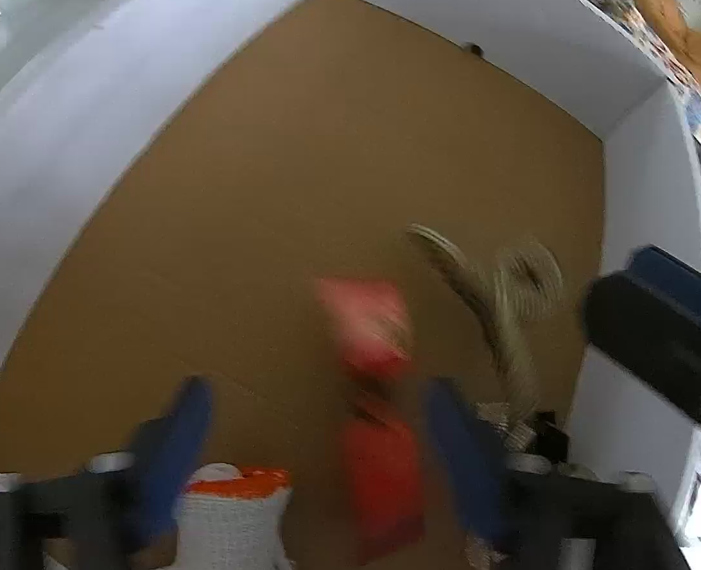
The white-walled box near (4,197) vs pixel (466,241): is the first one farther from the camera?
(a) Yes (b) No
b
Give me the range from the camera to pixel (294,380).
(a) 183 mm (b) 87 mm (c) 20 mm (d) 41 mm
a
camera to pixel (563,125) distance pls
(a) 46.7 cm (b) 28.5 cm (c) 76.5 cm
b
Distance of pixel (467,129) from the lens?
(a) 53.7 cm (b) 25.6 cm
b
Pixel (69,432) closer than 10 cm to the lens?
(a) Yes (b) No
b
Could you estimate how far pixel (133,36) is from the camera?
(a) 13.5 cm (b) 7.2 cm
a
